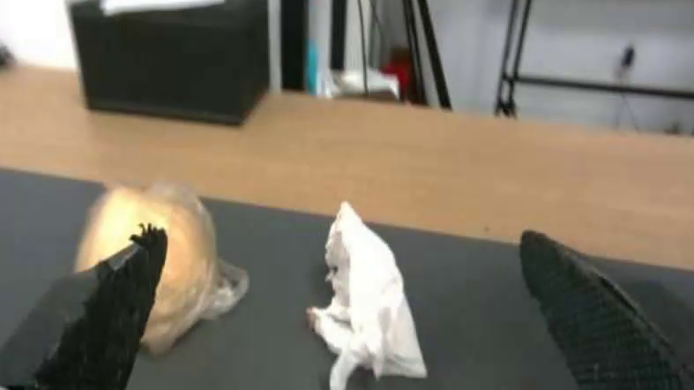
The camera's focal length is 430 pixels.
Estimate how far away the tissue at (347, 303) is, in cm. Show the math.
Actual span ≈ 5.8 cm
Opposite edges: (307, 316), (404, 287)
Apparent span = √((404 − 307)² + (316 − 287)²) = 101 px
Depth = focal length × actual span ÷ apparent span = 430 × 5.8 ÷ 101 = 24.7 cm
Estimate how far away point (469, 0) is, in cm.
273.2
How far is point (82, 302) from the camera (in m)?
0.09
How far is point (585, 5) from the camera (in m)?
2.64
